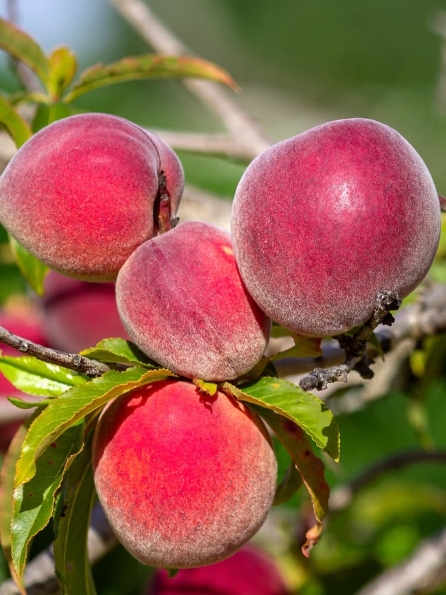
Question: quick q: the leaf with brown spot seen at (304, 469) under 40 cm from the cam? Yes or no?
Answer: yes

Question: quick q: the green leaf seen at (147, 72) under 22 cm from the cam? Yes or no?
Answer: no

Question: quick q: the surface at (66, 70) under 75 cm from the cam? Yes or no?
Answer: yes

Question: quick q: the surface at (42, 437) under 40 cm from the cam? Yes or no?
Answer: yes

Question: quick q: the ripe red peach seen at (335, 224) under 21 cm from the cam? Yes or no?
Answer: no

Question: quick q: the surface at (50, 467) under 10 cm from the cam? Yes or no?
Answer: no

